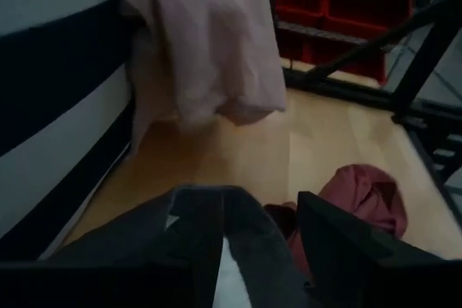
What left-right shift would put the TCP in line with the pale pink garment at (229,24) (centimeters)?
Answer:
left 1.8 centimeters
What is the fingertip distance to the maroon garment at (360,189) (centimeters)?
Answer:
26.2 centimeters
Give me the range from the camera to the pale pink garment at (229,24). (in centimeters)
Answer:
27.0 centimeters
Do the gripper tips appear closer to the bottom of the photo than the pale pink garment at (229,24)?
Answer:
yes
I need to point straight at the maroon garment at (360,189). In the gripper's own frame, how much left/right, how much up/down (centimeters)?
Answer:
right 13.8 centimeters, down 9.4 centimeters
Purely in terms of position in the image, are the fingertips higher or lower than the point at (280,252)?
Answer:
higher
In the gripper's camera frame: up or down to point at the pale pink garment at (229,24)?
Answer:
up
